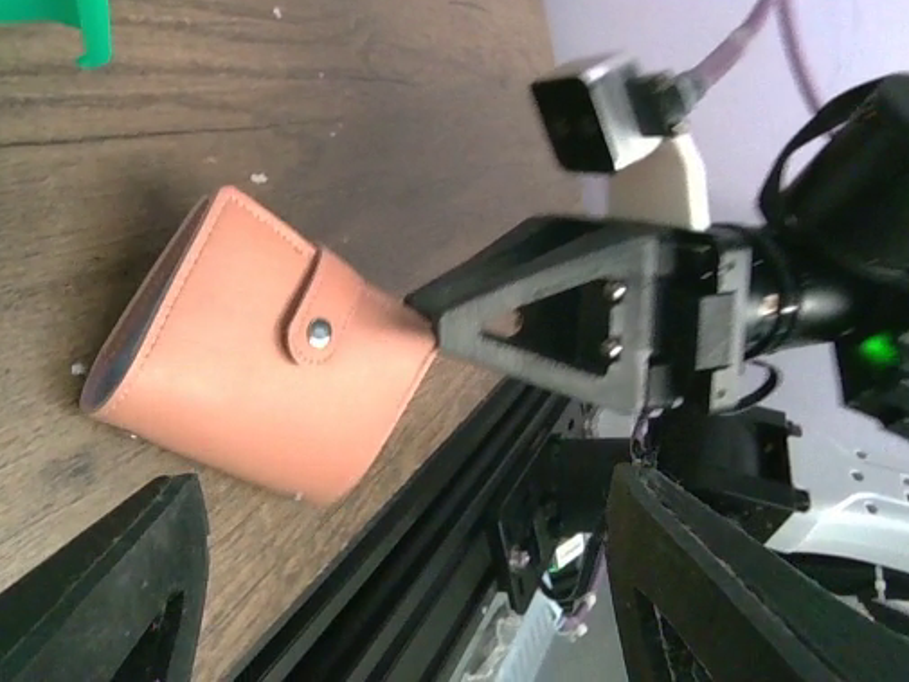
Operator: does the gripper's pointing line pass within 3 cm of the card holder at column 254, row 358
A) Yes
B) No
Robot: B)
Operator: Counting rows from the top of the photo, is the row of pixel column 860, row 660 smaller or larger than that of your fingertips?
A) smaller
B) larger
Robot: B)
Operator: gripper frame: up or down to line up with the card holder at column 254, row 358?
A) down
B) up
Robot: A)
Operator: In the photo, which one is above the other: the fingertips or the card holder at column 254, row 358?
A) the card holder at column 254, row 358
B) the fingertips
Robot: A)
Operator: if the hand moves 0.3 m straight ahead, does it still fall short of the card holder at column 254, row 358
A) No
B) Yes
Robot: A)
